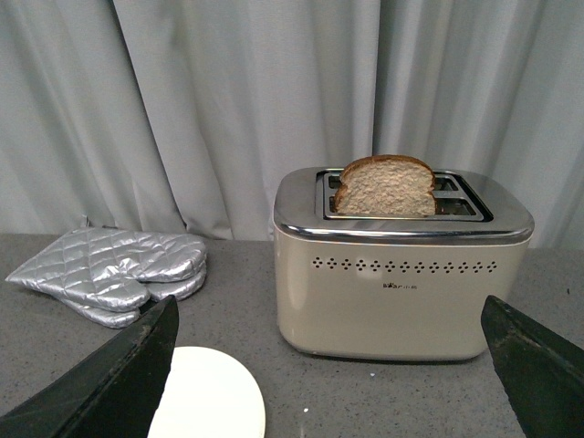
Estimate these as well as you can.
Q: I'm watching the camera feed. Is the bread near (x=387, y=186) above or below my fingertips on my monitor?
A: Above
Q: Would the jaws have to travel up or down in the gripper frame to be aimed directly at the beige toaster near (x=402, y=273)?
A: Down
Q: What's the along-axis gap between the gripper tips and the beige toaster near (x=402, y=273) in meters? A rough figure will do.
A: 0.19 m
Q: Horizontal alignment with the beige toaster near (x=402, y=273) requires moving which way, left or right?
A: Right
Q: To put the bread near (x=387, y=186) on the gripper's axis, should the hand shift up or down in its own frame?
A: Down
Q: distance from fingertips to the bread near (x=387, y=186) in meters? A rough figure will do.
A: 0.26 m
